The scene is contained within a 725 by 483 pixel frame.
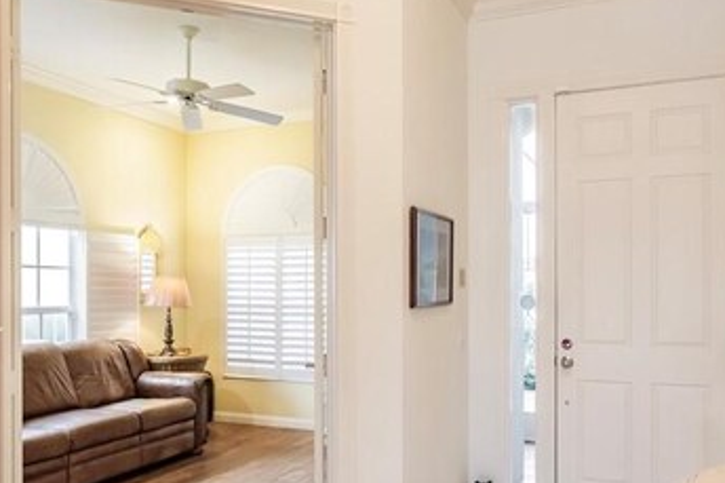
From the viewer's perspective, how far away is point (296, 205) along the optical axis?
20.7 ft

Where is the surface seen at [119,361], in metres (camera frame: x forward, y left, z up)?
(5.22, 1.90, -0.95)

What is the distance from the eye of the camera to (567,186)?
3664 millimetres

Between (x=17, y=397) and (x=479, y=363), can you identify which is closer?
(x=17, y=397)

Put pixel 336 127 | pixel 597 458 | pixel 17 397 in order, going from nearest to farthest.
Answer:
pixel 17 397 < pixel 336 127 < pixel 597 458

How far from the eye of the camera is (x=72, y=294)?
222 inches

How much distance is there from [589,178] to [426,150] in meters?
1.00

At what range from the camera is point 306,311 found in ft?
20.1

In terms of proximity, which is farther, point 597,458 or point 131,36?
point 131,36

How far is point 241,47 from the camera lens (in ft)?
15.5

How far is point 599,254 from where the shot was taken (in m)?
3.57

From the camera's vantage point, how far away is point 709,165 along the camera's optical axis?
339cm

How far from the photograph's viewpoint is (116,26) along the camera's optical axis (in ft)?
14.3

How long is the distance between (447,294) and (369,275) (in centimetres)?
73

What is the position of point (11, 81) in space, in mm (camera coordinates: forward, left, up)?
(2442, 1227, 552)

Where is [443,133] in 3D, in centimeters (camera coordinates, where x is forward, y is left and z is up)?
(349, -42, 54)

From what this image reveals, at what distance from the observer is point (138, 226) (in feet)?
20.3

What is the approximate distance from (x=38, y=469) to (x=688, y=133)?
4031 millimetres

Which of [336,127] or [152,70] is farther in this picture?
[152,70]

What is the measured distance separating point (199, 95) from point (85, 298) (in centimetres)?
217

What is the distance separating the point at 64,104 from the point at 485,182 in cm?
356

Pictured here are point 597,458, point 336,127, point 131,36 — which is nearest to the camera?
point 336,127

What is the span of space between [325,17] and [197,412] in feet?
11.1
